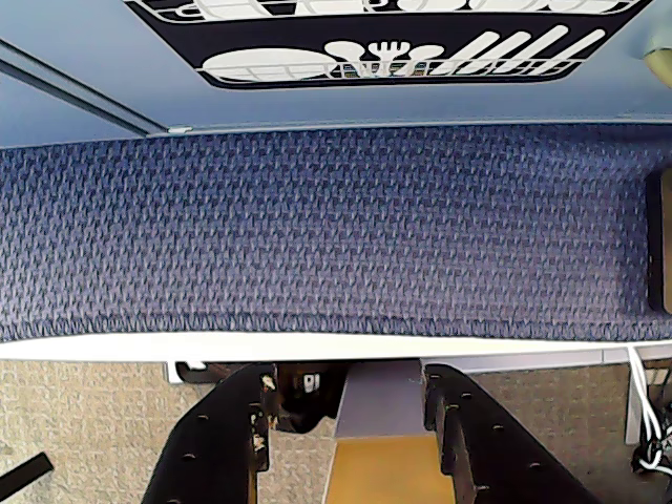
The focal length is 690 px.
**Question:** I want to know how far the spot at pixel column 223, row 161 is from the camera. Roughly is fine.
**Answer:** ~0.32 m.

**Question:** I want to know how far the spot at pixel column 487, row 130 is from the camera. Roughly is fine.
**Answer:** ~0.32 m.

**Question:** I want to know how far the spot at pixel column 444, row 201 is from the camera. Roughly is fine.
**Answer:** ~0.32 m.

